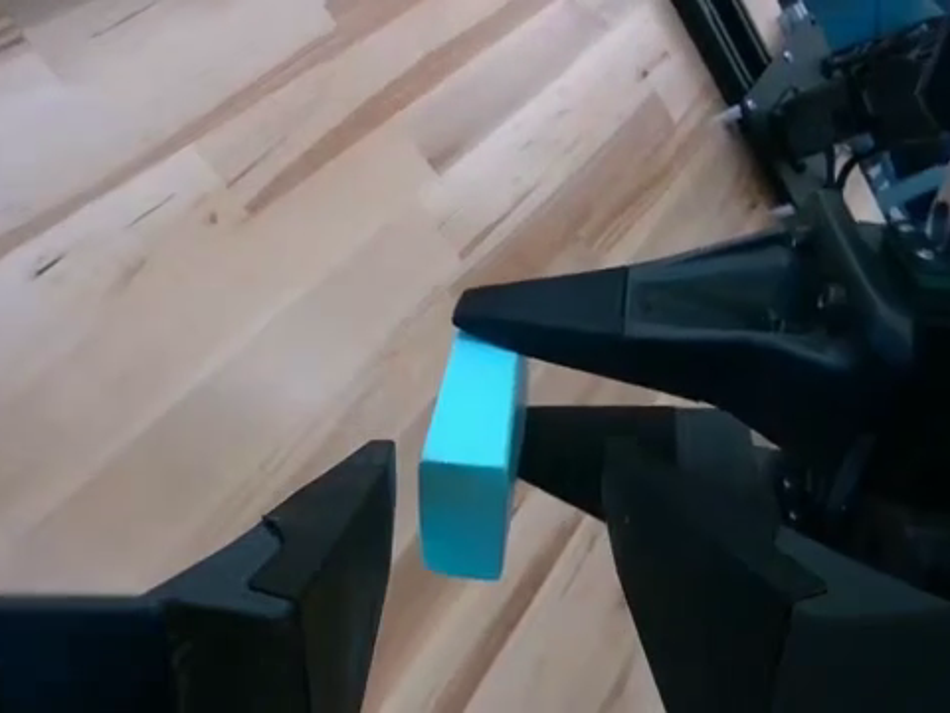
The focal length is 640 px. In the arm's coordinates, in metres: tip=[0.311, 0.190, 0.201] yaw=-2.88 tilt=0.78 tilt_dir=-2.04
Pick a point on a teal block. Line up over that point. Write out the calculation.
Teal block: pixel (472, 472)
Where the gripper would land: (498, 474)
Gap right in the image ≈ -0.005 m
Gap up in the image ≈ 0.000 m
Image right, in the arm's axes = (cos(yaw), sin(yaw)) = (cos(-2.88), sin(-2.88)) = (-0.966, -0.259)
Image up, in the arm's axes = (-sin(yaw), cos(yaw)) = (0.259, -0.966)
Move = gap right · image right + gap up · image up = -0.005 · (-0.966, -0.259) + 0.000 · (0.259, -0.966) = (0.005, 0.001) m
Target = tip + move = (0.311, 0.190) + (0.005, 0.001) = (0.316, 0.191) m
Distance to move = √(0.005² + 0.001²) = 0.005 m
Already lined up (within 0.02 m)? 0.005 < 0.02, so yes
